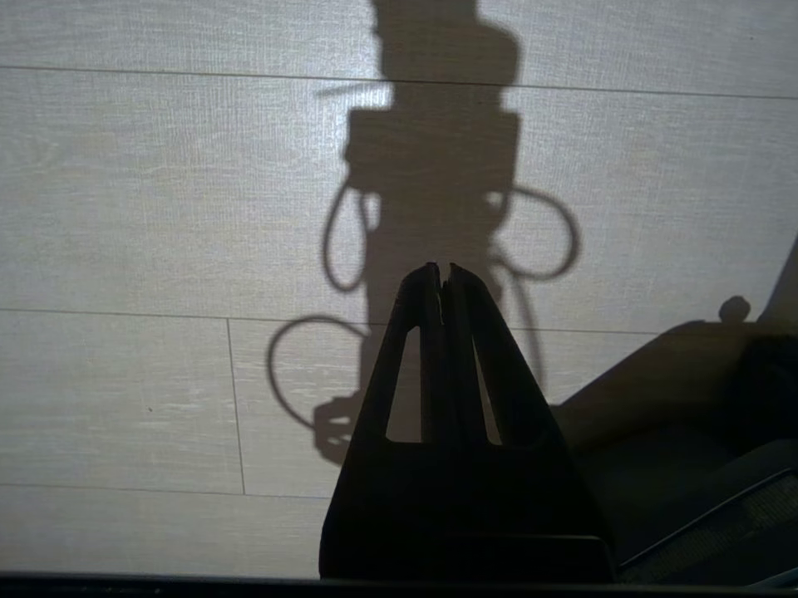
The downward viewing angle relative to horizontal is 68 degrees.
